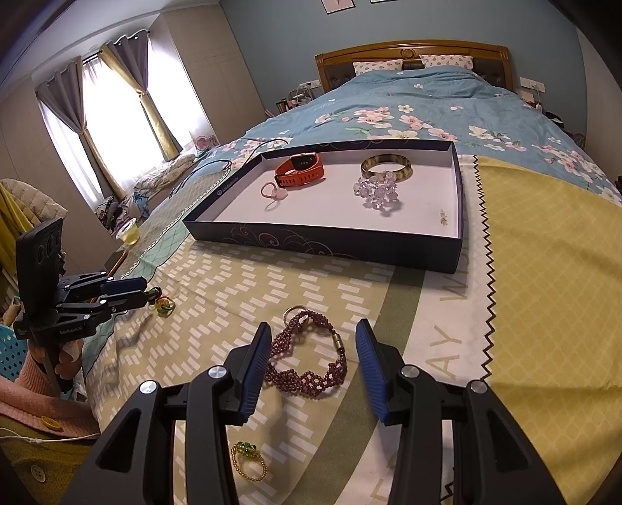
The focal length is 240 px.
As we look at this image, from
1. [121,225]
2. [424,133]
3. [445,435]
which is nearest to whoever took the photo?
[445,435]

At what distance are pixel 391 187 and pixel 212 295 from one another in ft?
0.63

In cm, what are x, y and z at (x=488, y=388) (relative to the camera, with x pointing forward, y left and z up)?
(6.0, -6.3, -4.3)

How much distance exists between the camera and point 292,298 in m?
0.17

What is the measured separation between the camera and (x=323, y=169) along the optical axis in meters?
0.28

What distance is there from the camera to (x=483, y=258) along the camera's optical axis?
145 mm

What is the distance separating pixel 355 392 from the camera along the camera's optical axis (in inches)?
4.55

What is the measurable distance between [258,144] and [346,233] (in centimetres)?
99.7

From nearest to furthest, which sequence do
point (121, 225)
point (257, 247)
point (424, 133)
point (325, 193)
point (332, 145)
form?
point (257, 247) < point (325, 193) < point (332, 145) < point (424, 133) < point (121, 225)

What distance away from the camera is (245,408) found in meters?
0.07

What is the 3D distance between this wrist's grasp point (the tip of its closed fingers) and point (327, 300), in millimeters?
39

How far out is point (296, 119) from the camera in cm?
106.9

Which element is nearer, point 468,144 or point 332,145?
point 332,145

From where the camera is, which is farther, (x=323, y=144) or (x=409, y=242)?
(x=323, y=144)

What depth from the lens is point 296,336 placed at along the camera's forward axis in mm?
152

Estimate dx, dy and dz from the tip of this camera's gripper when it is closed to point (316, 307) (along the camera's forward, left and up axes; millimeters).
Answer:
(34, -2, 10)

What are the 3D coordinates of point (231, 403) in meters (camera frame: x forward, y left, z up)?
(0.067, 0.027, -0.045)

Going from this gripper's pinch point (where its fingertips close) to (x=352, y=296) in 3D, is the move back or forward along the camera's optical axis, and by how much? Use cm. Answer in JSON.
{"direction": "forward", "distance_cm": 3.1}

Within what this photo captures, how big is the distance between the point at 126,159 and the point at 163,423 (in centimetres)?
273.5

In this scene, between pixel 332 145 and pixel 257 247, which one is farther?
pixel 332 145

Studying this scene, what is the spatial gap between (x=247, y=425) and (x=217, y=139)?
268.8cm

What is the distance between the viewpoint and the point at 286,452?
0.329 feet

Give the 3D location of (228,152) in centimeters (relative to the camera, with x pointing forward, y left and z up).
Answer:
(97.9, 39.4, 55.1)

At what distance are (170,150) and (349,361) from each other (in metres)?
2.74

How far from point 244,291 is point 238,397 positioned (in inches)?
5.17

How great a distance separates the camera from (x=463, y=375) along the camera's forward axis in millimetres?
100

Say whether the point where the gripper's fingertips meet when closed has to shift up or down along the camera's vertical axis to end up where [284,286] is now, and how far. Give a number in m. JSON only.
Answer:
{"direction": "up", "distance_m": 0.023}
